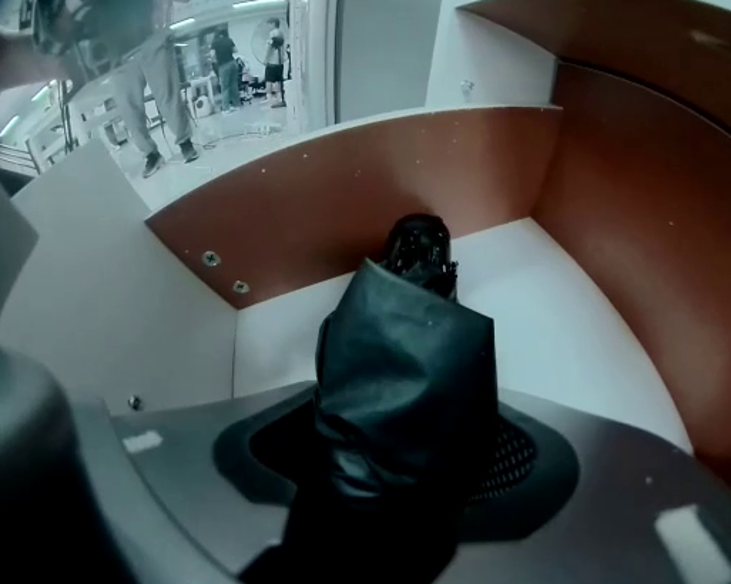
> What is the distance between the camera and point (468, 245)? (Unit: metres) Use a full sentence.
Point (468, 245) sits 0.171 metres from the camera.
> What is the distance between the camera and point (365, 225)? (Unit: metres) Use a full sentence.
Point (365, 225) sits 0.147 metres from the camera.
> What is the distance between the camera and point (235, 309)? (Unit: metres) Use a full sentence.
Point (235, 309) sits 0.184 metres from the camera.
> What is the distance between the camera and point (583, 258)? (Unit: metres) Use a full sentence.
Point (583, 258) sits 0.132 metres from the camera.
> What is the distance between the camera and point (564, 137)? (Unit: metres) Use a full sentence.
Point (564, 137) sits 0.102 metres from the camera.
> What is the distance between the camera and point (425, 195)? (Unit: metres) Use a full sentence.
Point (425, 195) sits 0.138 metres from the camera.
